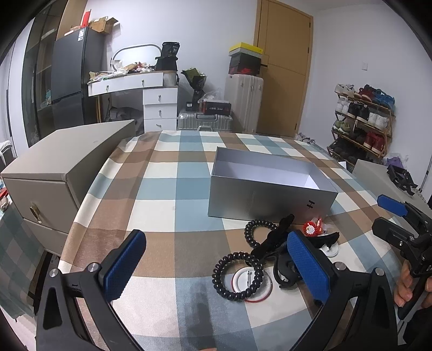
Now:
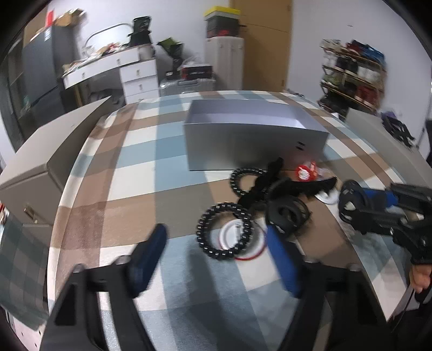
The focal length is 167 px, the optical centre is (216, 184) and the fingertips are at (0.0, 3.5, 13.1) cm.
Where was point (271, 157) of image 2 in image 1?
[283, 212]
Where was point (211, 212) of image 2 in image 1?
[227, 259]
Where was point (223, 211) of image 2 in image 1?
[238, 259]
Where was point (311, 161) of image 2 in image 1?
[318, 217]
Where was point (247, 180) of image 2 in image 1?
[260, 231]
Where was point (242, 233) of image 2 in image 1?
[253, 280]
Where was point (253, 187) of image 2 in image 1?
[266, 240]
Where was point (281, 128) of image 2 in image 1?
[297, 188]
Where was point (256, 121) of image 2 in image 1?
[275, 179]
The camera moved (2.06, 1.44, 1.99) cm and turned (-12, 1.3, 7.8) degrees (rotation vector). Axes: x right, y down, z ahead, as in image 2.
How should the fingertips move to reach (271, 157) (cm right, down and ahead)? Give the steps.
In image 1: (283, 212)
Lens distortion: too large to triangulate
Estimated depth ≈ 19.5 cm
Right of the camera ≈ 6.8 cm
Down from the camera ≈ -3.4 cm
Offset = (right, down, depth) - fingertips = (6.8, -3.4, 19.5) - (0.0, 3.5, 13.1) = (6.8, -6.9, 6.4) cm
Between the fingers? no
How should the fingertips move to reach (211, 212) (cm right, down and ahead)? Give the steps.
In image 1: (227, 259)
Lens distortion: too large to triangulate
Estimated depth ≈ 15.3 cm
Right of the camera = (x - centre x) × depth / focal length = (211 - 216) × 15.3 / 167 = -0.5 cm
Down from the camera = (y - centre y) × depth / focal length = (212 - 184) × 15.3 / 167 = 2.6 cm
Offset = (right, down, depth) - fingertips = (-0.5, 2.6, 15.3) - (0.0, 3.5, 13.1) = (-0.5, -0.9, 2.2) cm
Between the fingers? no
